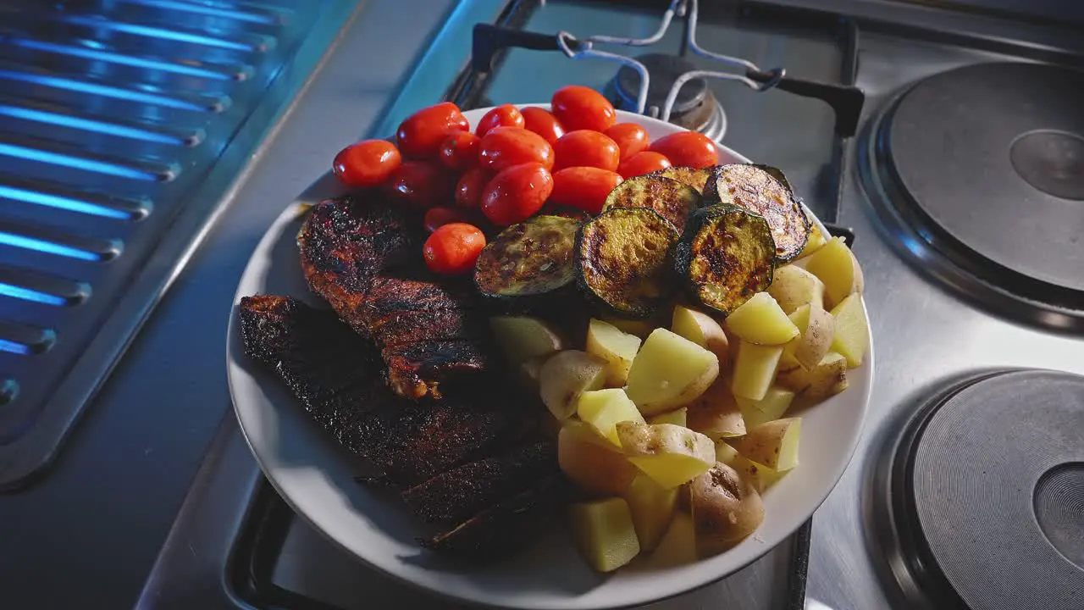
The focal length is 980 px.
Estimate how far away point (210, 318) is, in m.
0.510
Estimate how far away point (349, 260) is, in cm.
45.9
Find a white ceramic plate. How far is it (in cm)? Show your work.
Position in the image: (543, 560)
Edges: (240, 417), (794, 529)
Apparent size = sqrt((794 - 240)**2 + (529 - 417)**2) = 565 px
Physical size ~ 22.8 cm
Depth = focal length * physical size / apparent size = 980 * 22.8 / 565 = 39.5 cm
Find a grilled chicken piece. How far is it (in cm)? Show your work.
Position in the image: (367, 398)
Edges: (240, 316), (478, 457)
Apparent size = sqrt((478 - 240)**2 + (457 - 316)**2) = 277 px
Physical size ~ 11.7 cm
Depth = focal length * physical size / apparent size = 980 * 11.7 / 277 = 41.4 cm
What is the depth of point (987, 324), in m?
0.514
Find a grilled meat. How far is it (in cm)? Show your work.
Position in the image: (391, 296)
Edges: (316, 207), (463, 375)
Apparent size = sqrt((463 - 316)**2 + (375 - 207)**2) = 223 px
Physical size ~ 10.2 cm
Depth = focal length * physical size / apparent size = 980 * 10.2 / 223 = 44.8 cm
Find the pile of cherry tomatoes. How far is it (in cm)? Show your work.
Position in the image: (508, 167)
Edges: (345, 184), (707, 138)
Apparent size = sqrt((707 - 345)**2 + (184 - 138)**2) = 365 px
Physical size ~ 18.8 cm
Depth = focal length * physical size / apparent size = 980 * 18.8 / 365 = 50.5 cm
